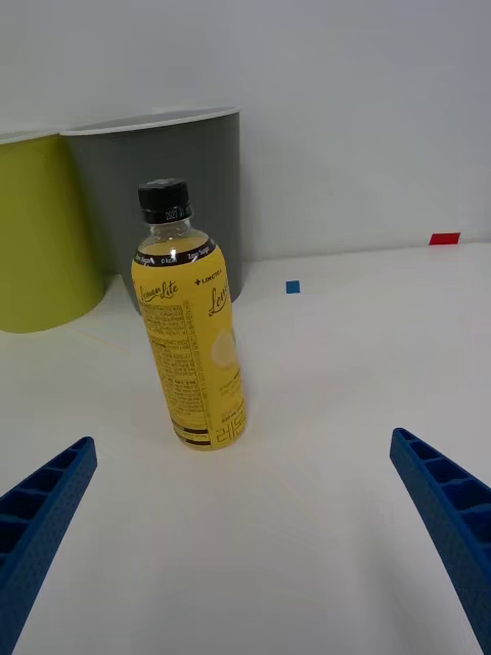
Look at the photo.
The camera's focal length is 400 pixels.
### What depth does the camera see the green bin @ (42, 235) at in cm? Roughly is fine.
47 cm

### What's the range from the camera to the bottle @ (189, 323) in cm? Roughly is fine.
26 cm

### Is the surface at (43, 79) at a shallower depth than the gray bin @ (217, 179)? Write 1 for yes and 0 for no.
0

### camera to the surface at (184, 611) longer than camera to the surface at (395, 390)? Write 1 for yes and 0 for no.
0

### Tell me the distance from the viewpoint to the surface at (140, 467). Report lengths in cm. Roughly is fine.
32 cm

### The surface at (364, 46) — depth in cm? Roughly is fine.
49 cm

